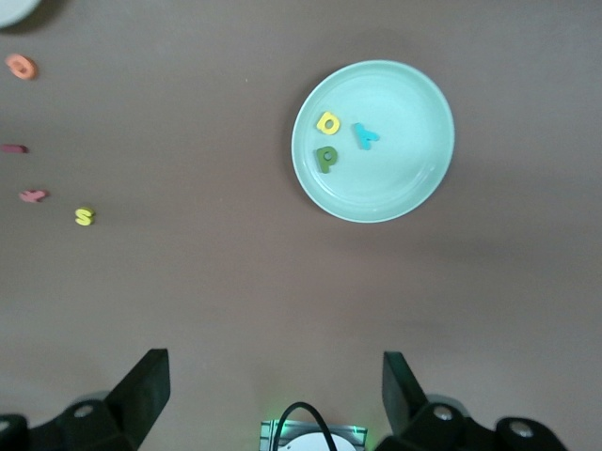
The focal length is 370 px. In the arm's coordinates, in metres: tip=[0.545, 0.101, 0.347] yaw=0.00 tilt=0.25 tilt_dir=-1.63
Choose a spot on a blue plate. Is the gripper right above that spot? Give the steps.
Blue plate: at (377, 176)
Going straight down, the gripper lands at: (296, 179)
Offset right in the image: about 0.108 m
Offset up in the image: about 0.006 m
Image right, in the arm's axes = (cos(yaw), sin(yaw)) = (cos(0.00), sin(0.00)) = (1.000, 0.000)
Image up, in the arm's axes = (-sin(yaw), cos(yaw)) = (0.000, 1.000)
Move = offset right * image right + offset up * image up = 0.108 * (1.000, 0.000) + 0.006 * (0.000, 1.000) = (0.108, 0.006) m
Target = tip + move = (0.545, 0.101) + (0.108, 0.006) = (0.653, 0.107) m
Distance to move = sqrt(0.108^2 + 0.006^2) = 0.108 m
Lined up (within 0.02 m)? 0.108 >= 0.02, so no
